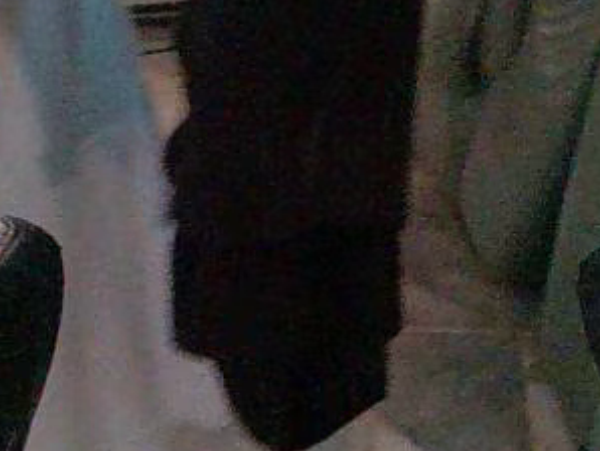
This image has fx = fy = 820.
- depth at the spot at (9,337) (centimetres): 8.3
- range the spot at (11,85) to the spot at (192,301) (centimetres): 16.8
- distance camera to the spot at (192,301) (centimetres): 50.4
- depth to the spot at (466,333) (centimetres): 99.6
